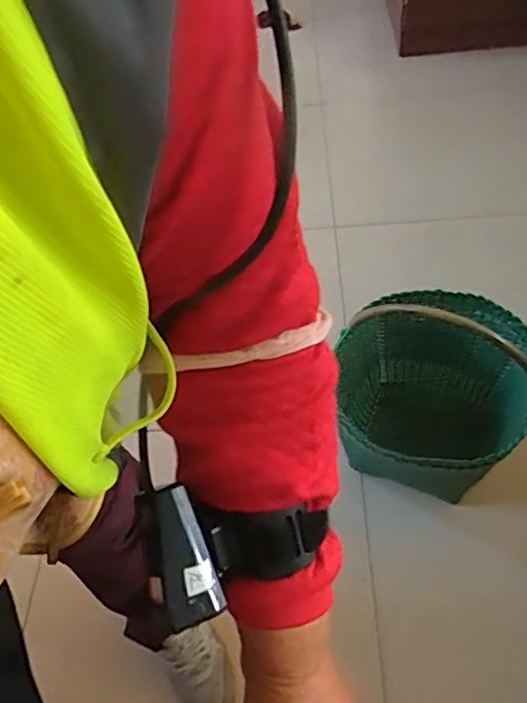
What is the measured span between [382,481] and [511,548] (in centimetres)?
25.1

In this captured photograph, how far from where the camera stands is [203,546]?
1.011 ft

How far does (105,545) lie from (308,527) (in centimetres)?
40.9

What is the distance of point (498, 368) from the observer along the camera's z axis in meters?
1.083

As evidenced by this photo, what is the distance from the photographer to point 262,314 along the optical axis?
26.4cm

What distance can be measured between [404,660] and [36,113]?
1.123 m

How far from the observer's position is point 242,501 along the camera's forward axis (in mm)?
304

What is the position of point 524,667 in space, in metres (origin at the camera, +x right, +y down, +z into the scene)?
(0.422, 0.511, 0.975)

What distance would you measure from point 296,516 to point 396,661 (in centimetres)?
88.9

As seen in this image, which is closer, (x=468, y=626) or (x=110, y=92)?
(x=110, y=92)

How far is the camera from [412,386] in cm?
123.5

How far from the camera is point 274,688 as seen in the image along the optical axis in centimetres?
31.7

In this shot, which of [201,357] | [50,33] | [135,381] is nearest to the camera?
[50,33]

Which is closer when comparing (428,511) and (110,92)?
(110,92)

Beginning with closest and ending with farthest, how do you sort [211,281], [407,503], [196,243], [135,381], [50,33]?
1. [50,33]
2. [196,243]
3. [211,281]
4. [135,381]
5. [407,503]

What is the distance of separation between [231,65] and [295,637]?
0.902ft

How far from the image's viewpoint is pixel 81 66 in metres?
0.135

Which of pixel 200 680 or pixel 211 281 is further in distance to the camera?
pixel 200 680

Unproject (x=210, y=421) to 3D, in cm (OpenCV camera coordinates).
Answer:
(-2.6, 3.4, 29.1)

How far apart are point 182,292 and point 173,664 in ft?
2.706

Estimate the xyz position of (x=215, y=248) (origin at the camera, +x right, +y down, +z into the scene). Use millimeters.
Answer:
(-19, -40, 231)

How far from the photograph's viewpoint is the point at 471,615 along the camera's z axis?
104.5cm

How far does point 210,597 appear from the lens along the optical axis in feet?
0.993
